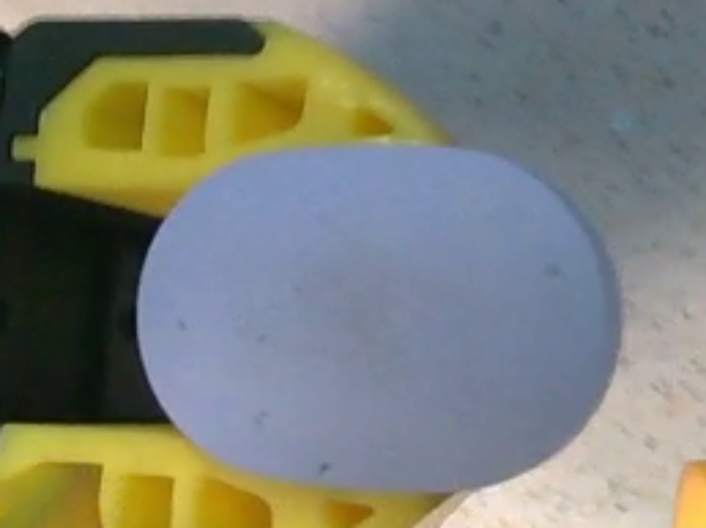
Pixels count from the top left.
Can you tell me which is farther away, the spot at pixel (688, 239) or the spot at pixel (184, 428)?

spot at pixel (688, 239)

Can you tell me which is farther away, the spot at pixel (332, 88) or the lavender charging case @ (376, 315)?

spot at pixel (332, 88)

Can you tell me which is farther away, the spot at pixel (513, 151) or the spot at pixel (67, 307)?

spot at pixel (513, 151)

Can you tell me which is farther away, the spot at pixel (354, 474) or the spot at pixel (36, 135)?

spot at pixel (36, 135)

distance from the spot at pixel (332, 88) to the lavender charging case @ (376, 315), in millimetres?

37

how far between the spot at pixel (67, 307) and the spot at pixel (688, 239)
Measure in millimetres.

213

